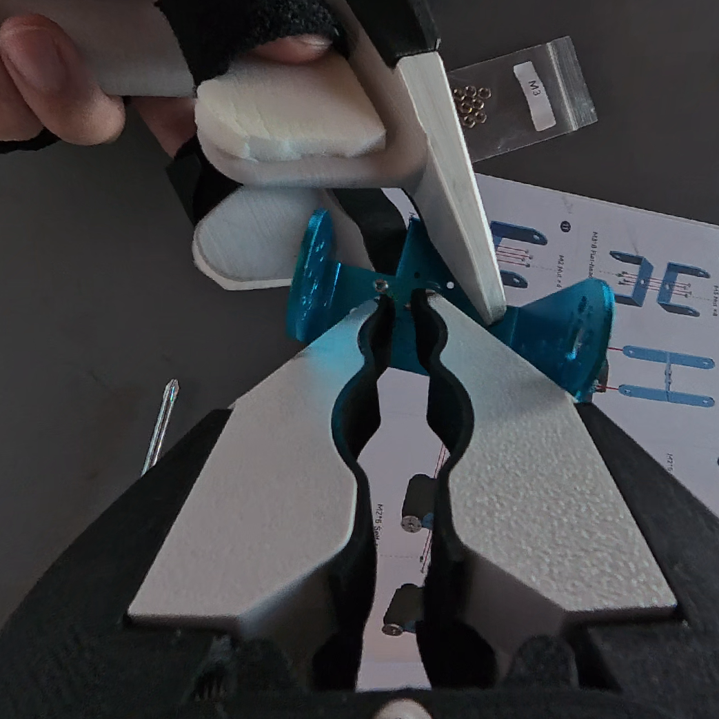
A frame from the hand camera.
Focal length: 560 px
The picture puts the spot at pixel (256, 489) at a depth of 82 millimeters.
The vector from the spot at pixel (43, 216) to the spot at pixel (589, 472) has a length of 210 millimeters.
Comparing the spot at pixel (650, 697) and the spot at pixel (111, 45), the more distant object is the spot at pixel (111, 45).
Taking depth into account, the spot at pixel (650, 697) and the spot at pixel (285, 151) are 114 millimeters apart.
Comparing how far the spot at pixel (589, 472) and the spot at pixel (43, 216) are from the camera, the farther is the spot at pixel (43, 216).
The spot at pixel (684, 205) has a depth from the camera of 248 millimeters.
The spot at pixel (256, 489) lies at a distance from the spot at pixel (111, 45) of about 120 millimeters.
